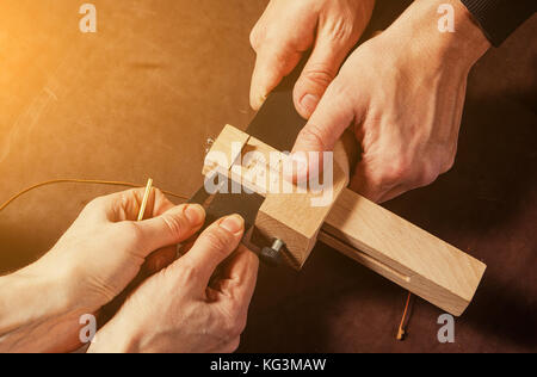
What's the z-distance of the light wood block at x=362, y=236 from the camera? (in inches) Maybe 14.2 in.
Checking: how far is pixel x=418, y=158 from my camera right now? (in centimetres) The depth is 40.4 cm.
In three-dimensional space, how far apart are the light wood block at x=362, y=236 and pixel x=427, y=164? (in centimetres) About 8.9 cm.
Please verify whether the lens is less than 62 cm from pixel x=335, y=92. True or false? true
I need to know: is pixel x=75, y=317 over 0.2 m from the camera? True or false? true
